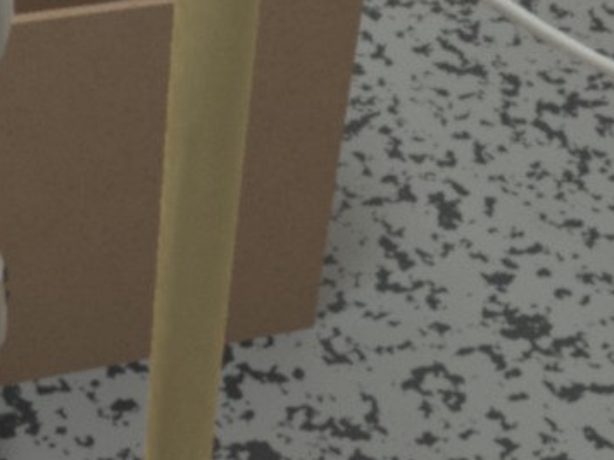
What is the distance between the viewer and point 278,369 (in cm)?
83.2

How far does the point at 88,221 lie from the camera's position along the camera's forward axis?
747 millimetres

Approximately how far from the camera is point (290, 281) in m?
0.825

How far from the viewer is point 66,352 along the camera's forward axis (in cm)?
80.2

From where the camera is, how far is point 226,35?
1.450 ft

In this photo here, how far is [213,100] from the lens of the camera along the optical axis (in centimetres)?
45.7

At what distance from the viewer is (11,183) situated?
2.345 ft

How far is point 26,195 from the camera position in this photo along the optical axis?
2.372 ft
